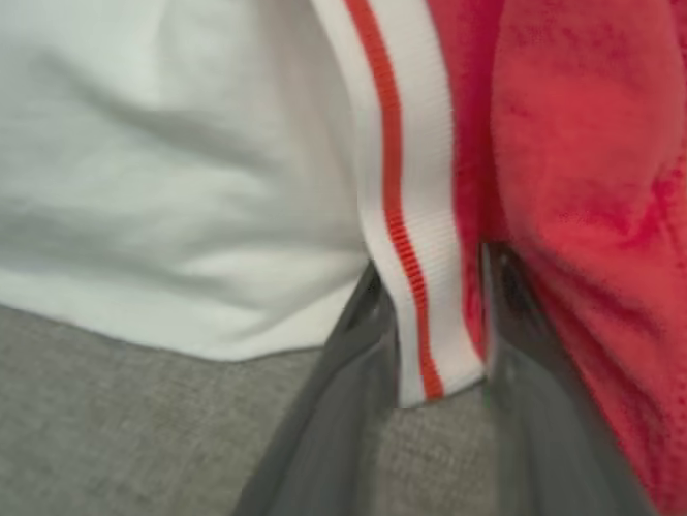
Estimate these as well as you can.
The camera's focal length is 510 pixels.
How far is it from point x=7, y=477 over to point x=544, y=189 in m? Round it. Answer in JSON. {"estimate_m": 0.10}
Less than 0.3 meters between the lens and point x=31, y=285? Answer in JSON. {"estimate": true}
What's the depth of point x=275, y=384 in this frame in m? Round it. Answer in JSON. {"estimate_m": 0.10}
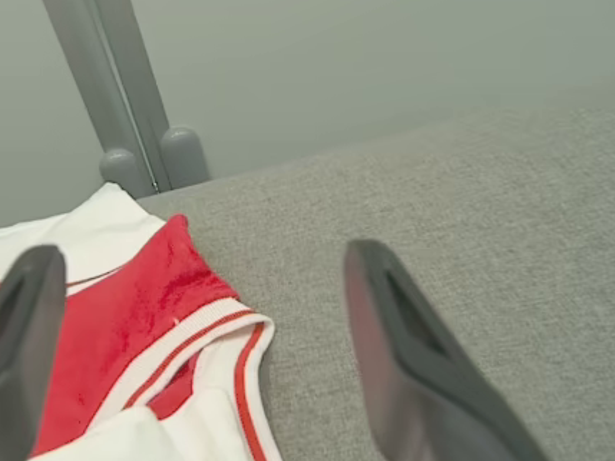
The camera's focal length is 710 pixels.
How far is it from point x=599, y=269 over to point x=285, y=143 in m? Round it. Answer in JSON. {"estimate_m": 0.46}
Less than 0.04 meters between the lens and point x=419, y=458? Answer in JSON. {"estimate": false}
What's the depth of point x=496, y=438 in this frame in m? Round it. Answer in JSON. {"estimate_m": 0.08}
